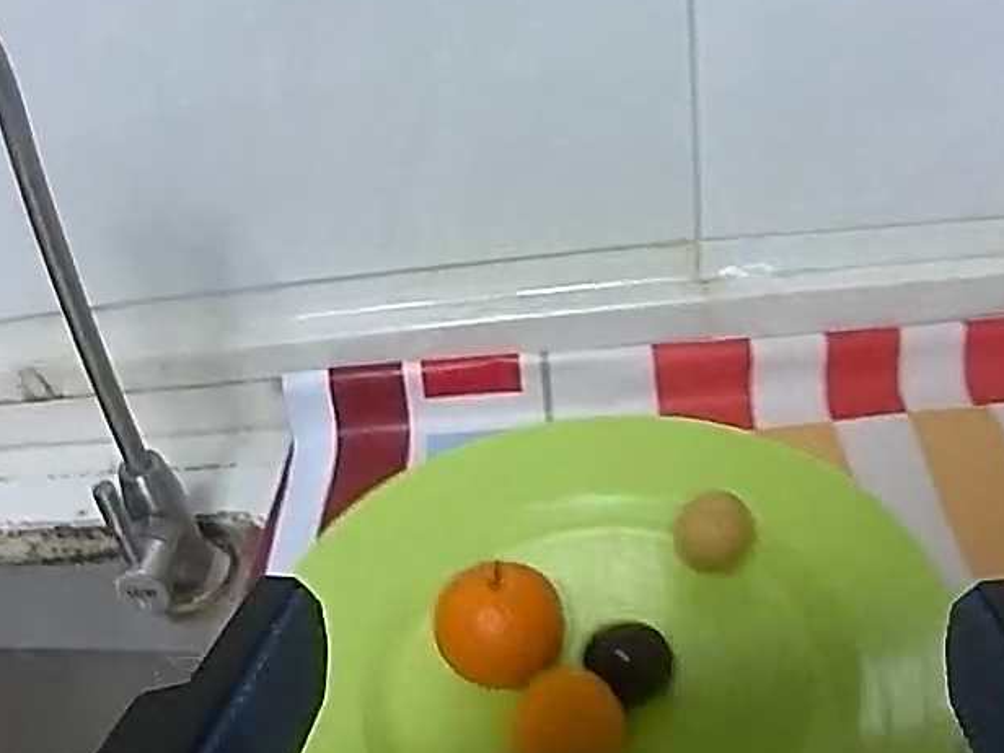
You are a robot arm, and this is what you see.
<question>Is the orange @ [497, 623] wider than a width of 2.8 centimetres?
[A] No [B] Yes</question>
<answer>B</answer>
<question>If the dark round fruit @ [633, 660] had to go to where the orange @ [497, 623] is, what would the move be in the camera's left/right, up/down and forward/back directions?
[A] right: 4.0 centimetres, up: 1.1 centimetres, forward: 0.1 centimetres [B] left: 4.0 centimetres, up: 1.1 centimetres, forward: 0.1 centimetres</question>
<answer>B</answer>
